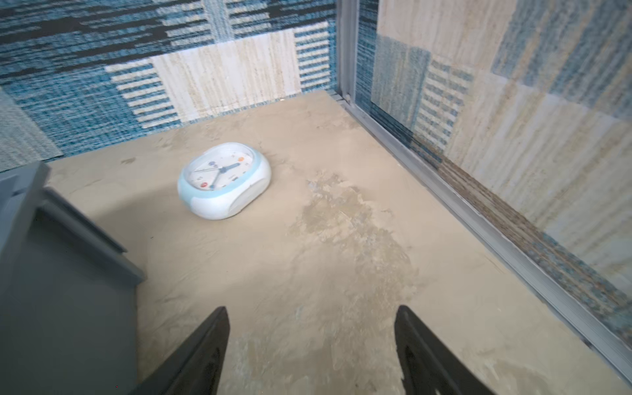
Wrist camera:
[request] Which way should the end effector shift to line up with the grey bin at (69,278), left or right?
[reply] left
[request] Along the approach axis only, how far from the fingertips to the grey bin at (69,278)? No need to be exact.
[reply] 4 cm
